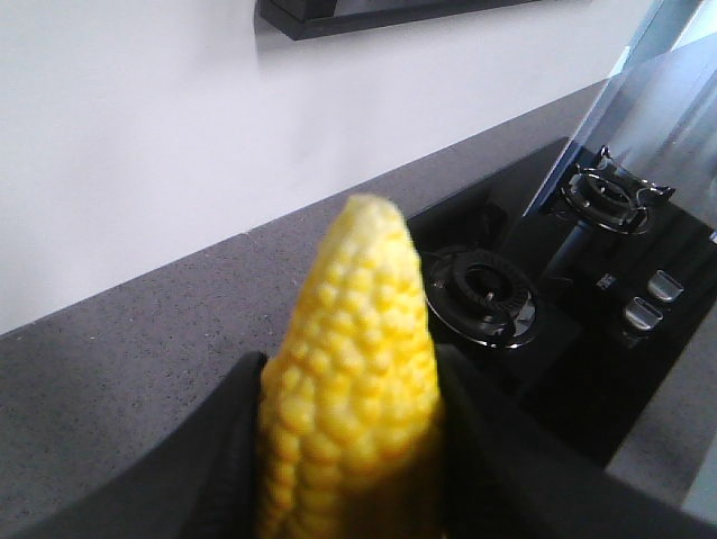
hey which is further back, pixel (429, 379) or pixel (601, 118) Pixel (601, 118).
hey which is further back, pixel (208, 337) or pixel (475, 514) Pixel (208, 337).
hey which is further back, pixel (683, 269) or pixel (72, 419) Pixel (683, 269).
How far is pixel (311, 496) from where the picture was taken? I need it in centimeters. Round it. 10 centimeters.
Can you estimate how far pixel (311, 496) is from pixel (429, 379)? I need it in centimeters. Round it. 3 centimeters.
dist pixel (475, 514) to pixel (208, 337)? I need it in centimeters. Round it. 57 centimeters.
